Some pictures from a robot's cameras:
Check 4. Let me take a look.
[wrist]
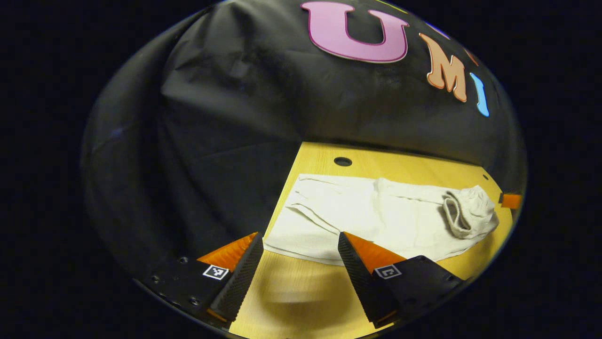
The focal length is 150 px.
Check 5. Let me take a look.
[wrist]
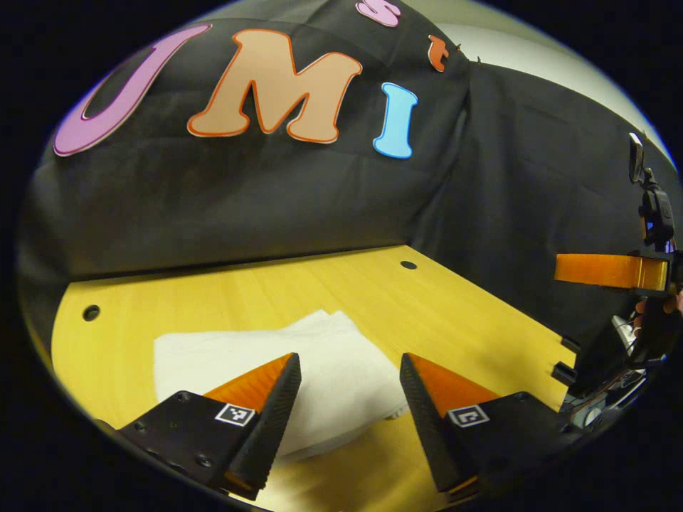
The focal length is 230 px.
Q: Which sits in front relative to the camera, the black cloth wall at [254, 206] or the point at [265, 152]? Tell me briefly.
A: Closer: the point at [265, 152]
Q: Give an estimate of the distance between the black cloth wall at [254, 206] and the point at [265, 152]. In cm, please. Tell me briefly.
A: Roughly 12.4 cm in a straight line.
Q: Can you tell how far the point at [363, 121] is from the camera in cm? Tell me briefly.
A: Looks like 42.2 cm.
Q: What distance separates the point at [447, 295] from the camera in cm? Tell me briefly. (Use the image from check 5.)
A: 49.5 cm.
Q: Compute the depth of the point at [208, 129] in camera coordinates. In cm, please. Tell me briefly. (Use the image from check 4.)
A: Roughly 36.9 cm.
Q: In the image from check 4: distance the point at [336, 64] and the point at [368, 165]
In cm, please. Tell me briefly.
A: They're about 34.6 cm apart.
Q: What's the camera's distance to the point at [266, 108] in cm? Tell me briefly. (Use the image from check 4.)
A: About 40.7 cm.
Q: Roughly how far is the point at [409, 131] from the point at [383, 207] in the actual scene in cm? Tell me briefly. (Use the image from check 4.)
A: approx 36.9 cm
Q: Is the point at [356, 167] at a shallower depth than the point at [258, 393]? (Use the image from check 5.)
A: No.
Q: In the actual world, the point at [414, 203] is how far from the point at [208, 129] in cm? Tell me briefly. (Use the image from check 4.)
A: About 56.9 cm.
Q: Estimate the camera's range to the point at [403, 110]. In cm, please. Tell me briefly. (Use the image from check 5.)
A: Around 43.9 cm.
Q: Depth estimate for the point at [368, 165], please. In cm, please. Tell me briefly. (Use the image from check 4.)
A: About 40.5 cm.
